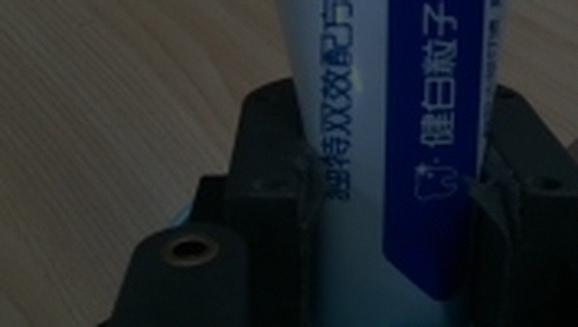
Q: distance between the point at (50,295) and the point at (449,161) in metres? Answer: Approximately 0.177 m.
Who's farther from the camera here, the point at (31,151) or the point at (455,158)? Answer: Probably the point at (31,151).
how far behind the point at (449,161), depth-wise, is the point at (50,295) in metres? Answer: About 0.147 m further away.
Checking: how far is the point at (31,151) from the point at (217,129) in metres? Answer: approx 0.068 m
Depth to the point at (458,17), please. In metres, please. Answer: Looks like 0.072 m.
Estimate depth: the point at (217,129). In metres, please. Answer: I'd estimate 0.257 m.
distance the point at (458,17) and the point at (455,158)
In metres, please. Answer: Roughly 0.016 m.
